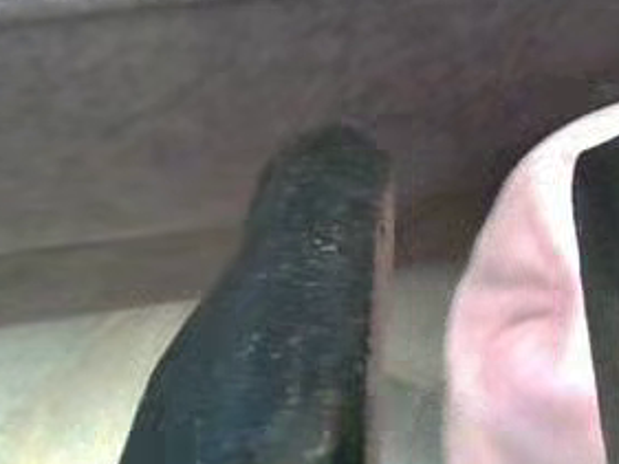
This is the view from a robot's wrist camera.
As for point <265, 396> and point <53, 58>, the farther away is point <53, 58>.
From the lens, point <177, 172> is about twenty centimetres away.
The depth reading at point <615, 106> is nineteen centimetres.
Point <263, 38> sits seventeen centimetres from the camera.
